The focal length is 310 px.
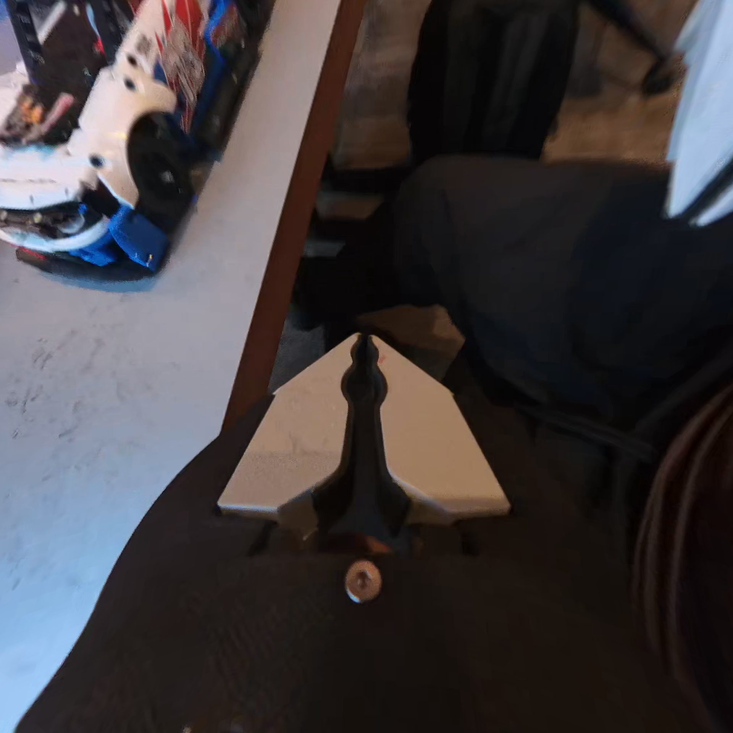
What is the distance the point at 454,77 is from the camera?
586 millimetres

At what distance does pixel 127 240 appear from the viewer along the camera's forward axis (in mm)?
175

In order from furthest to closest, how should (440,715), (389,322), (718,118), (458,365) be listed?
(389,322), (458,365), (718,118), (440,715)

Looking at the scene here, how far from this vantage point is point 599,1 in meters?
0.791

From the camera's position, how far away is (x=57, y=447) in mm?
184

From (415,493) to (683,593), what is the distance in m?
0.180

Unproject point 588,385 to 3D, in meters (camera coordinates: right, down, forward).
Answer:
(0.161, 0.014, 0.223)

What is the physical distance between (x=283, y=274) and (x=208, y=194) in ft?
0.257

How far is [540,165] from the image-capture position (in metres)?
0.256

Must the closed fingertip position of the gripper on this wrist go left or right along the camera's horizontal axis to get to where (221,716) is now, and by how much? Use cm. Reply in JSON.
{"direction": "left", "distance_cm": 1.7}

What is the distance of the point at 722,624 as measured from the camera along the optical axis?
0.130m

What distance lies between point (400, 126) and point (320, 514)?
4.228 ft

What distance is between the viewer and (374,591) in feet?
0.165

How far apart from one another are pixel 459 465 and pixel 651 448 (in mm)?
188

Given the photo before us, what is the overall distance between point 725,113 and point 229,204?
0.218 metres

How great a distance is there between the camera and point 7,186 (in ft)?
0.558

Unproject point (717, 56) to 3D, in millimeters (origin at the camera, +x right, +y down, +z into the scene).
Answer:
(82, -72, 72)

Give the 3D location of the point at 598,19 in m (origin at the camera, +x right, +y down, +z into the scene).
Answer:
(0.708, -1.060, 0.940)

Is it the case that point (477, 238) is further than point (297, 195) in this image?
Yes

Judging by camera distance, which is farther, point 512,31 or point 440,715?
point 512,31

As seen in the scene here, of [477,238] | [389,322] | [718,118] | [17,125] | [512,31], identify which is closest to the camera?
[718,118]

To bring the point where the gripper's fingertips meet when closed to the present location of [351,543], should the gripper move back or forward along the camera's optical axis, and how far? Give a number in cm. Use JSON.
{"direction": "forward", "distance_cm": 8.7}

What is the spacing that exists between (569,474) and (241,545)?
0.216m

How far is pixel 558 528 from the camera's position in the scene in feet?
0.199

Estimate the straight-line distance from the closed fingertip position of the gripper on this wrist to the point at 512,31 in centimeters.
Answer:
70.6

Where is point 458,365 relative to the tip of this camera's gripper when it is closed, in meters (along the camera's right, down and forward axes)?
(0.093, 0.014, 0.159)

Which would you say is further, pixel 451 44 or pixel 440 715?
pixel 451 44
